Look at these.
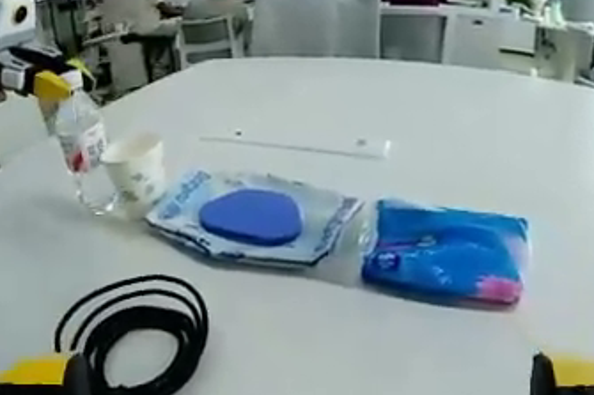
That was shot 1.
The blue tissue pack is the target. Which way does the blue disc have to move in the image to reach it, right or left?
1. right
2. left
1. right
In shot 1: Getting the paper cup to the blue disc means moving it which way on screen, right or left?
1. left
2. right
2. right
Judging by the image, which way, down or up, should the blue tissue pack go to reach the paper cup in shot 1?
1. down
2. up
2. up
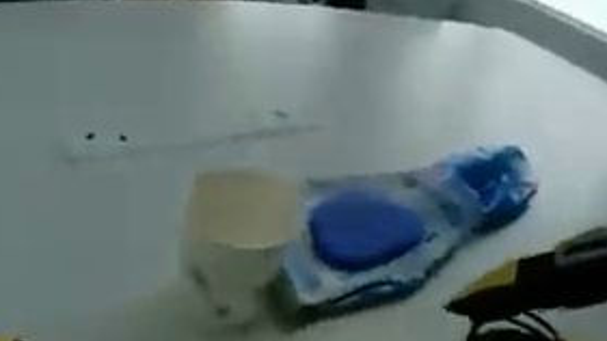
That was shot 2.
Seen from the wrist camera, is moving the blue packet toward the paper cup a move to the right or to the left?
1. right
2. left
2. left
